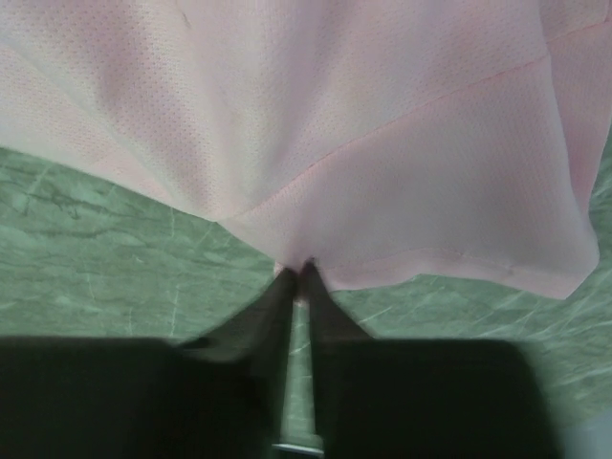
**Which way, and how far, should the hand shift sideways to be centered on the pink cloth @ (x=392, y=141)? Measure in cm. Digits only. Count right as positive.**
3.3

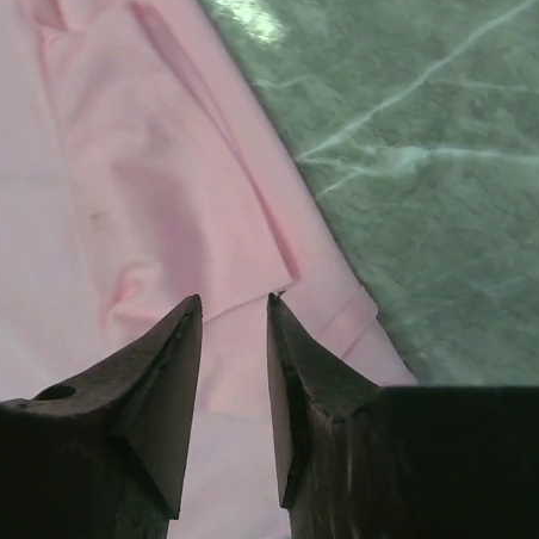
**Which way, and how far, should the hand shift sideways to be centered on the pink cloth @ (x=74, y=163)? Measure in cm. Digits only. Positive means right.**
-8.8

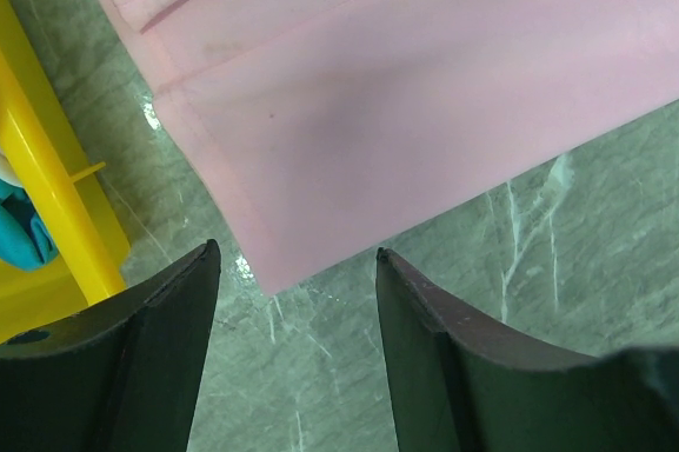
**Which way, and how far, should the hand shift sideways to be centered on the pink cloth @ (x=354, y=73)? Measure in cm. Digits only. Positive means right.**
2.3

